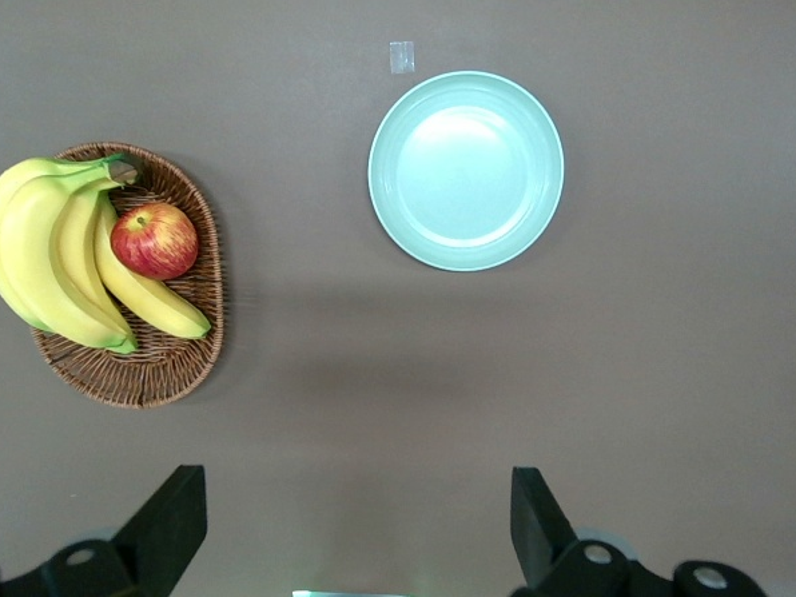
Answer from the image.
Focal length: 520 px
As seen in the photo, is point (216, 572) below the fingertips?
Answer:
yes
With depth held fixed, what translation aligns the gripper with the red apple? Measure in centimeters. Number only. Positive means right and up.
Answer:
(-21.7, 7.4)
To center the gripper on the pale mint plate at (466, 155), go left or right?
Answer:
right
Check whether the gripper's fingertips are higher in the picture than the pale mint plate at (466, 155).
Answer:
no
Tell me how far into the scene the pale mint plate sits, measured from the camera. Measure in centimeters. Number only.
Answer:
53.5
